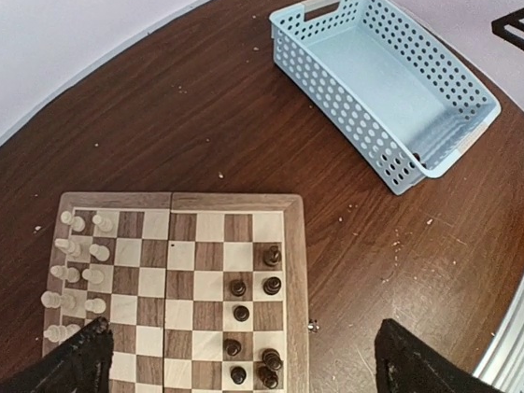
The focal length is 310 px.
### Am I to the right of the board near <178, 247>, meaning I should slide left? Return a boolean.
True

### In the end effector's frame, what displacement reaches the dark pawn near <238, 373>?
Move 0.5 centimetres to the left, 18.6 centimetres down and 9.5 centimetres forward.

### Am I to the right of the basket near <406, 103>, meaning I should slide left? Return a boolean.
False

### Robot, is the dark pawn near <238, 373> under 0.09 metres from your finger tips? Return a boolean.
False

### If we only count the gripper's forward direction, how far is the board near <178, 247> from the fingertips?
That'd be 19.5 centimetres.

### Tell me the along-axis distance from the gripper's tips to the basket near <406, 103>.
37.3 centimetres ahead.

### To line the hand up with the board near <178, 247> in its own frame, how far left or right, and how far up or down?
The in-plane displacement from the gripper axis to the board near <178, 247> amounts to 6.9 centimetres to the left and 10.9 centimetres down.

